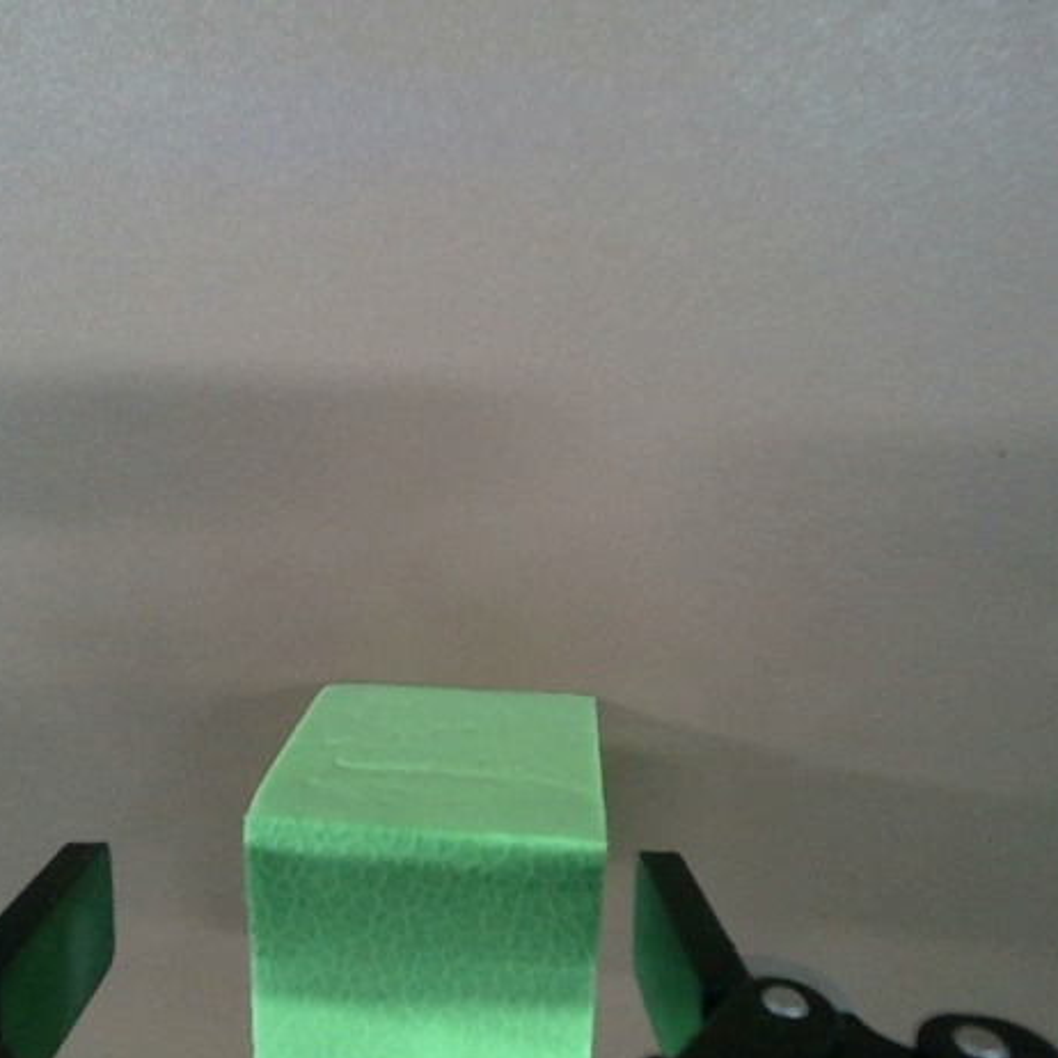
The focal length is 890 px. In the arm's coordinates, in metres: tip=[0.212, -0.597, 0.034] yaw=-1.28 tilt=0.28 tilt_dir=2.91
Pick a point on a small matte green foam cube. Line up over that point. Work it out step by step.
Small matte green foam cube: pixel (429, 889)
Going straight down, the gripper lands at: (375, 895)
Gap right in the picture ≈ 0.013 m
Gap up in the picture ≈ 0.017 m
Picture right, in the arm's axes = (cos(yaw), sin(yaw)) = (cos(-1.28), sin(-1.28)) = (0.287, -0.958)
Picture up, in the arm's axes = (-sin(yaw), cos(yaw)) = (0.958, 0.287)
Move = gap right · picture right + gap up · picture up = 0.013 · (0.287, -0.958) + 0.017 · (0.958, 0.287) = (0.020, -0.008) m
Target = tip + move = (0.212, -0.597) + (0.020, -0.008) = (0.232, -0.605) m
Distance to move = √(0.020² + (-0.008)²) = 0.022 m
Lined up to begin with (within 0.02 m)? 0.022 ≥ 0.02, so no
